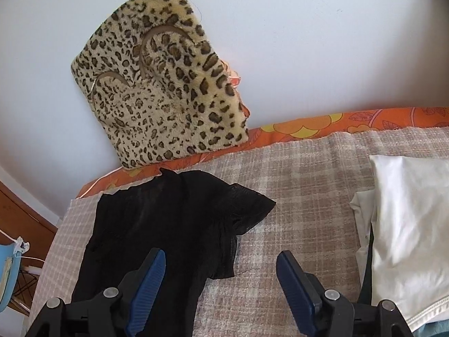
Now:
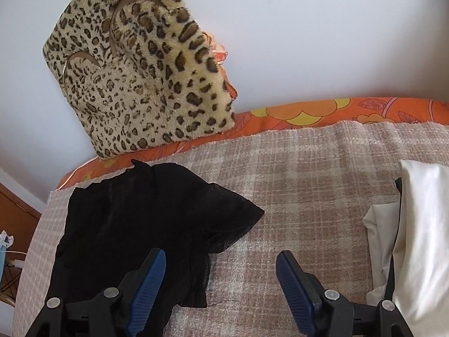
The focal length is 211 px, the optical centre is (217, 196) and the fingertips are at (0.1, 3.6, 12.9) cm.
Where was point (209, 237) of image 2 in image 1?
[234, 222]
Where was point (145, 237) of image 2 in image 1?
[175, 231]
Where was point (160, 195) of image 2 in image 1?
[189, 195]
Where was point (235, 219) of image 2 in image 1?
[253, 209]
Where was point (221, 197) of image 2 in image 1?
[241, 194]
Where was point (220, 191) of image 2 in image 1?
[241, 190]
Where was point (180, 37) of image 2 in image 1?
[204, 66]
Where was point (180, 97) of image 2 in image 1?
[204, 115]
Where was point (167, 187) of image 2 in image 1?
[195, 189]
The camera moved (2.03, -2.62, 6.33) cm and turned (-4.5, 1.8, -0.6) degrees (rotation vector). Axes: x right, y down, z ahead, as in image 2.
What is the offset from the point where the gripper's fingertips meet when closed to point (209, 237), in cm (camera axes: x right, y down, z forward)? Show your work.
In image 1: (234, 222)
Lens distortion: small
With the camera's turn undone = (234, 222) rotated by (4.5, -1.8, 0.6) degrees = (227, 205)
Shift in y = 205 − 237 = -32 px
Pixels from centre = 205 − 196 = 9 px
Depth = (focal length × move down − pixels from centre × move ahead) / shift = (211 × (-2.62) − 9 × 6.33) / (-32) = (-552.82 − 56.97) / (-32) = -609.79 / (-32) = 19.1 cm
Right of the camera = (x − centre x) × depth / focal length = (209 − 217) × 19.1 / 211 = -0.7 cm
Down from the camera = (y − centre y) × depth / focal length = (237 − 196) × 19.1 / 211 = 3.7 cm
Offset = (right, down, depth) − fingertips = (-0.7, 3.7, 19.1) − (0.1, 3.6, 12.9) = (-0.8, 0.1, 6.2) cm
Between the fingers? no
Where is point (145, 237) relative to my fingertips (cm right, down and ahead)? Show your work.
In image 1: (175, 231)
Lens distortion: too large to triangulate
Depth ≈ 24.0 cm
Right of the camera ≈ -8.7 cm
Down from the camera ≈ 4.9 cm
Offset = (right, down, depth) − fingertips = (-8.7, 4.9, 24.0) − (0.1, 3.6, 12.9) = (-8.8, 1.3, 11.1) cm
Between the fingers? no
